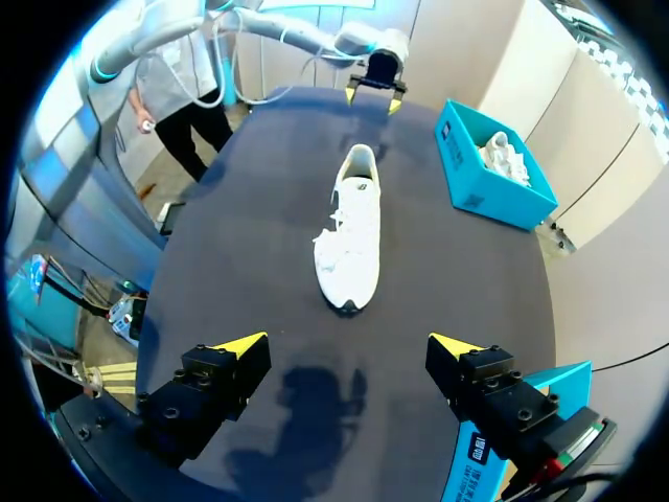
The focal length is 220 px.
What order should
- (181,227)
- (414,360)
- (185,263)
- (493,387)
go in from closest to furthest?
1. (493,387)
2. (414,360)
3. (185,263)
4. (181,227)

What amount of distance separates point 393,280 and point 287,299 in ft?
0.617

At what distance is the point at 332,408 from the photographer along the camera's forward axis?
28.6 centimetres

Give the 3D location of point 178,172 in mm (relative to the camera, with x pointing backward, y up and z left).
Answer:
(-1436, 773, 1544)

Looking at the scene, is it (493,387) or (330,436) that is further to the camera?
(330,436)

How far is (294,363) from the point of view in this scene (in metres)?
0.312

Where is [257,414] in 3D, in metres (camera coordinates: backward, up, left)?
(-0.265, -0.252, 0.147)

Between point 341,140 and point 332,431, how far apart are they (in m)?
0.663

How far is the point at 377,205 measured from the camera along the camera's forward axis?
0.356m

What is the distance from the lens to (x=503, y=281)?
0.415m

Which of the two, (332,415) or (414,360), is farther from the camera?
(414,360)

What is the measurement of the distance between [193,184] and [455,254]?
185.0cm

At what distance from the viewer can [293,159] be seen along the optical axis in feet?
1.637

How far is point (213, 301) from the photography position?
33.5cm

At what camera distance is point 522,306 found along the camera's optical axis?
15.44 inches

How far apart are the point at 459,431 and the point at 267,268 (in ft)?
1.552

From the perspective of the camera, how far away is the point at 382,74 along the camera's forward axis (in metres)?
0.378

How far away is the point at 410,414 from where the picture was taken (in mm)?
289

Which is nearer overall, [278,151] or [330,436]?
[330,436]

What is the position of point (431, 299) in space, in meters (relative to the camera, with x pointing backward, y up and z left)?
(-0.382, -0.078, -0.152)

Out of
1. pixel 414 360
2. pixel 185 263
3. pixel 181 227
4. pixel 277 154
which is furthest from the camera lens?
pixel 277 154

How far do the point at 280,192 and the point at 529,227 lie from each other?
68.4 centimetres

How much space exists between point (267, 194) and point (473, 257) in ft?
1.555
